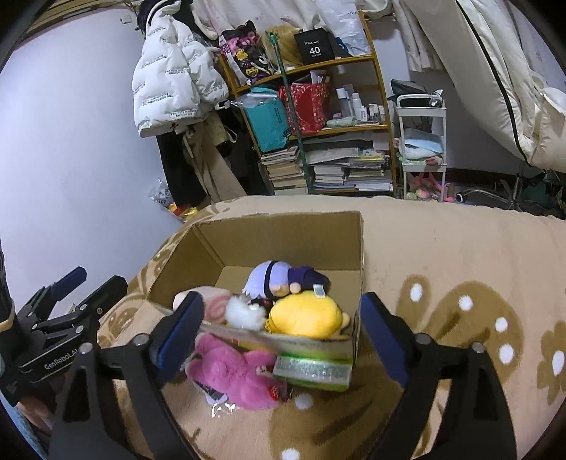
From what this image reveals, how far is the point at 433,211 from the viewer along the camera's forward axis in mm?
351

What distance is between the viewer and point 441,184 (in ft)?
3.07

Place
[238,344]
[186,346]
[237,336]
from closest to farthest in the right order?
[186,346] → [237,336] → [238,344]

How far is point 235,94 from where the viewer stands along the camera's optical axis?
90.3cm

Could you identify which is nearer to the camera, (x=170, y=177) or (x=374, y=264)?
(x=374, y=264)

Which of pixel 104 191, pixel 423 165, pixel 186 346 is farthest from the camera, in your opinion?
pixel 104 191

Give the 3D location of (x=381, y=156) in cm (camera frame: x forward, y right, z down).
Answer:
(93.2, 48.3, -38.1)

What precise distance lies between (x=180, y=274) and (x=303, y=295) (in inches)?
7.01

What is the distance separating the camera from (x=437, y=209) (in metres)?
0.35

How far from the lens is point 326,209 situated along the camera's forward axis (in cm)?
45.6

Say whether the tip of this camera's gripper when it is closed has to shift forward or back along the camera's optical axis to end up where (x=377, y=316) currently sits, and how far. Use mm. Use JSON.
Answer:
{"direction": "back", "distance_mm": 46}

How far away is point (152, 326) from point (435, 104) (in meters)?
1.03

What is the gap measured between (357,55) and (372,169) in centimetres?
56.3

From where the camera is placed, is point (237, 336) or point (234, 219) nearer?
point (237, 336)

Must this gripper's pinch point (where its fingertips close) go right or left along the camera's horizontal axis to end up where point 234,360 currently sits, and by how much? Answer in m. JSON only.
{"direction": "left", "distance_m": 0.050}

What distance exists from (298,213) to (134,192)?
3.975 ft

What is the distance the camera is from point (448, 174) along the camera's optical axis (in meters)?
1.01

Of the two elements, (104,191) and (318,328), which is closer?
(318,328)

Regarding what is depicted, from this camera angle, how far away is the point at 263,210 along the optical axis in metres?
0.53

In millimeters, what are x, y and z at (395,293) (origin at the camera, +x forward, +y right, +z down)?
(259, 153, 79)

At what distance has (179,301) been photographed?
10.25 inches

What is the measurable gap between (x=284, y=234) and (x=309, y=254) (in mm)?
47

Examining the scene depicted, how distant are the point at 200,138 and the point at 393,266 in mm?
1088

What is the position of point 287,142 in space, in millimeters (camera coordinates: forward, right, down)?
(1020, 27, -462)

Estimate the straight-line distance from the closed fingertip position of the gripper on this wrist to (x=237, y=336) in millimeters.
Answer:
97

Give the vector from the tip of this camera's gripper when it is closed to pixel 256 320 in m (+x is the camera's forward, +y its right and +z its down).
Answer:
(0.122, -0.032, 0.068)

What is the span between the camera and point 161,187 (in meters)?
1.14
